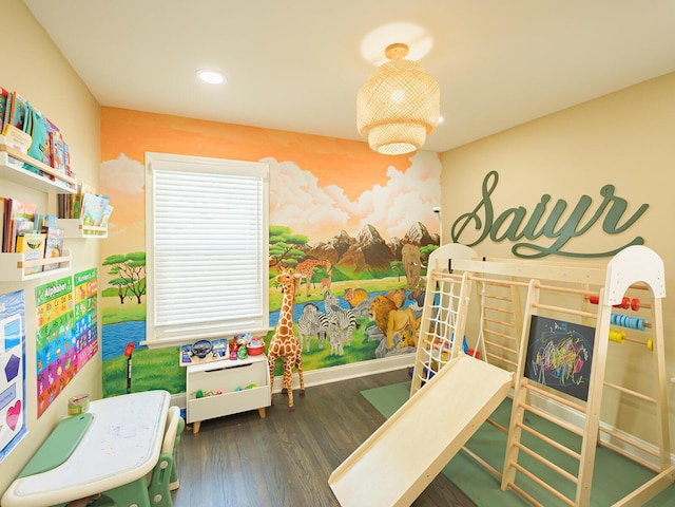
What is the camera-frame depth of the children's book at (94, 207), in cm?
187.2
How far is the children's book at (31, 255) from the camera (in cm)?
123.5
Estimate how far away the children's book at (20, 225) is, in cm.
115.2
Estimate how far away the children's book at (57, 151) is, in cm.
151.2
